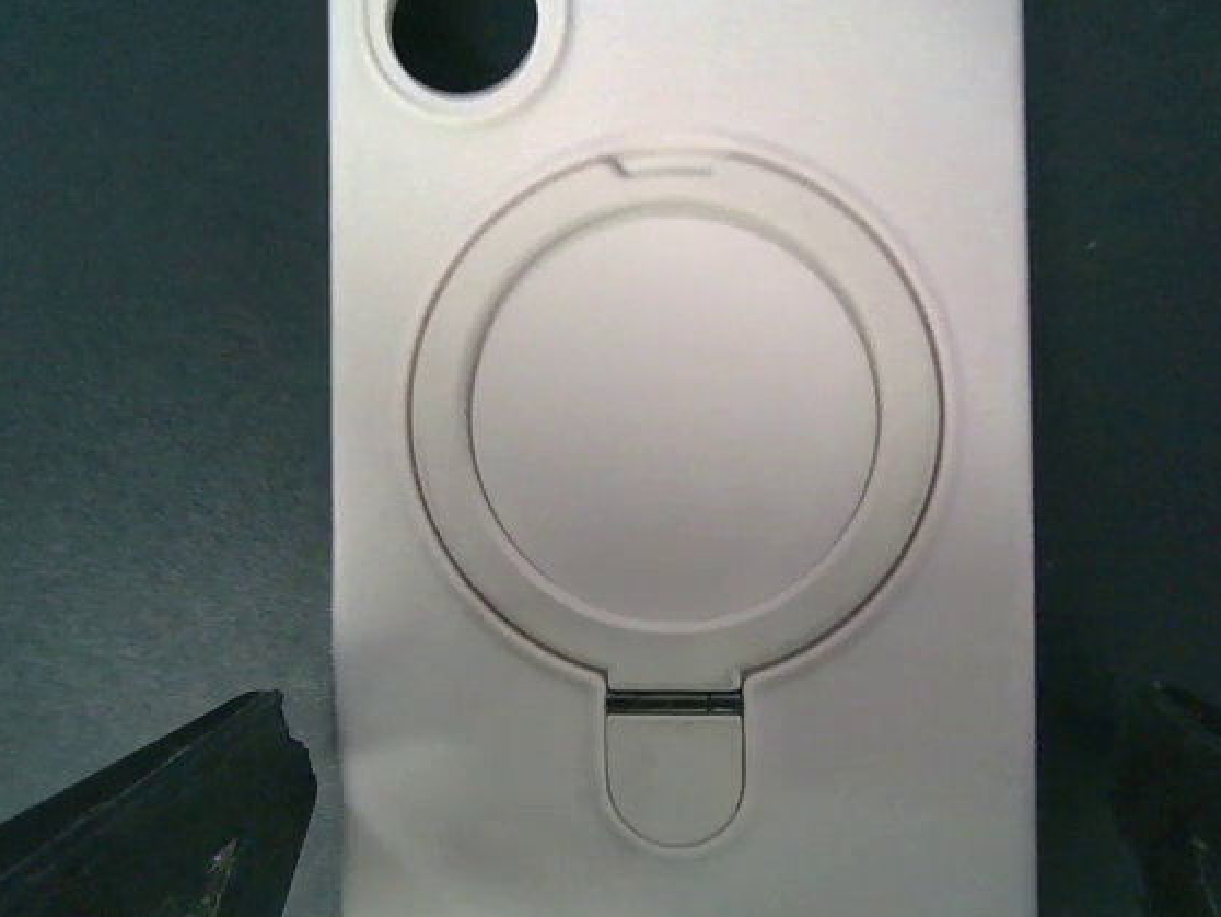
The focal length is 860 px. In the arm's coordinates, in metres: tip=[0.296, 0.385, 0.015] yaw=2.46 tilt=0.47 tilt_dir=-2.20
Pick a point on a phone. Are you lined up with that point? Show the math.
Phone: pixel (685, 532)
Where the gripper would land: (709, 736)
Gap right in the image ≈ -0.002 m
Gap up in the image ≈ 0.023 m
Image right, in the arm's axes = (cos(yaw), sin(yaw)) = (cos(2.46), sin(2.46)) = (-0.777, 0.630)
Image up, in the arm's axes = (-sin(yaw), cos(yaw)) = (-0.630, -0.777)
Move = gap right · image right + gap up · image up = -0.002 · (-0.777, 0.630) + 0.023 · (-0.630, -0.777) = (-0.013, -0.019) m
Target = tip + move = (0.296, 0.385) + (-0.013, -0.019) = (0.283, 0.366) m
Distance to move = √((-0.013)² + (-0.019)²) = 0.023 m
Lined up (within 0.02 m)? 0.023 ≥ 0.02, so no
